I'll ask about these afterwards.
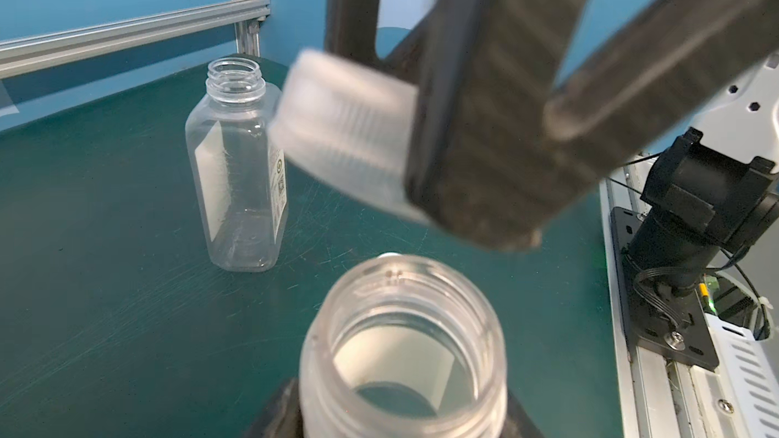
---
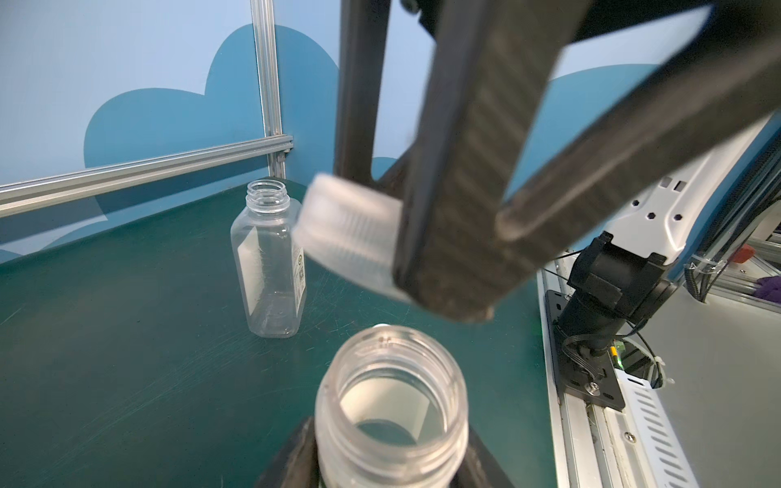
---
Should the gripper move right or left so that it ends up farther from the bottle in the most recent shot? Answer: Right.
